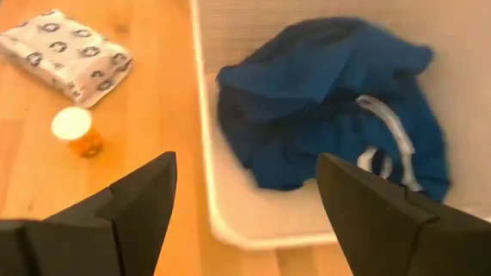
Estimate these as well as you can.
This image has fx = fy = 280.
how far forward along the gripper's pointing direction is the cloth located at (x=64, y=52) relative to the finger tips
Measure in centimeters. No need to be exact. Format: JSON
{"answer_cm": 31}
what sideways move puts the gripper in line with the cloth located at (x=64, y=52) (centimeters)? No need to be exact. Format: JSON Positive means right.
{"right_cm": -23}
